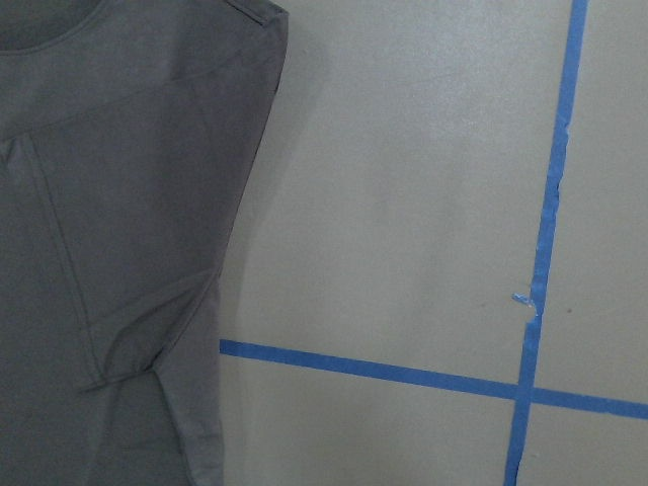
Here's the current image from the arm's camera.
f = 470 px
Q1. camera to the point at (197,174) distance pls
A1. I'd say 31 centimetres.

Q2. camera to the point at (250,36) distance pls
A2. I'd say 31 centimetres.

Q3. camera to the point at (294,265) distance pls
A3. I'd say 31 centimetres.

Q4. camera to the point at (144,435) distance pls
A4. I'd say 30 centimetres.

